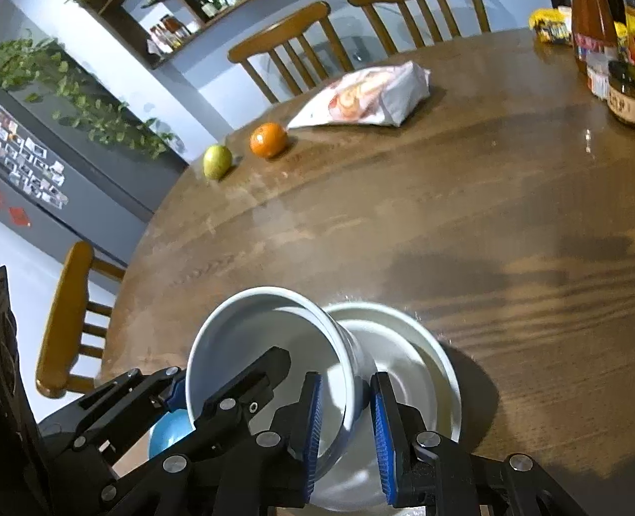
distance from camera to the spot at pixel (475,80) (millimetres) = 356
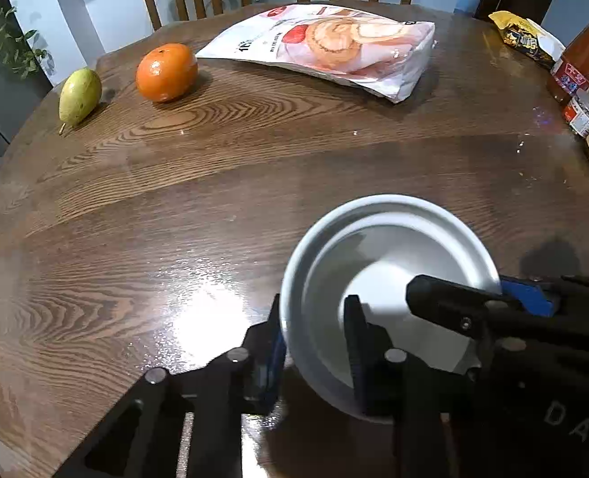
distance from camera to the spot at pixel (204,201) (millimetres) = 177
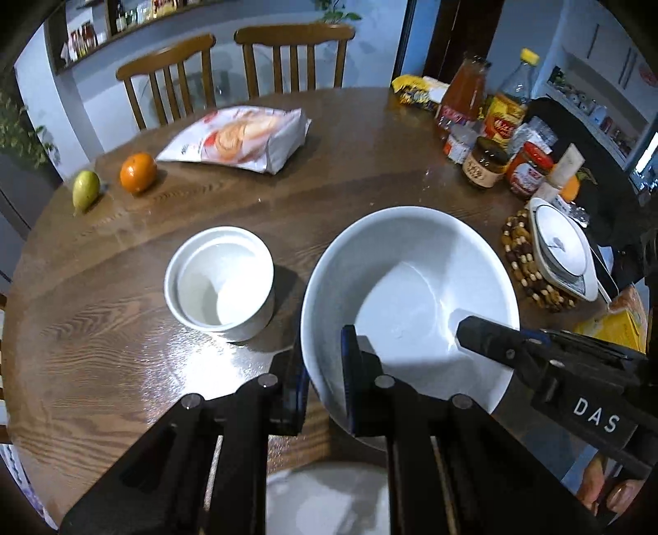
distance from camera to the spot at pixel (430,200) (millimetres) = 307
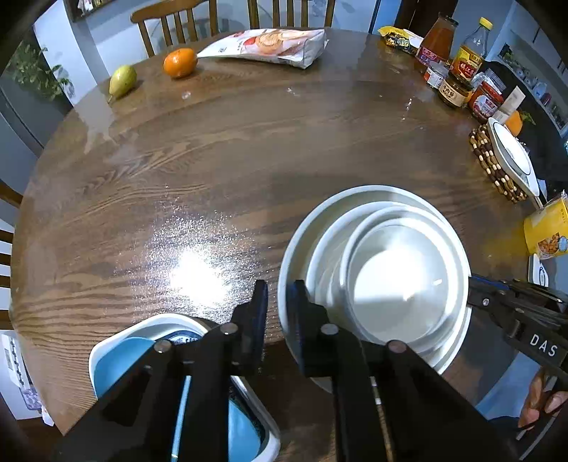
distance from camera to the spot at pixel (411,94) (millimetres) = 285
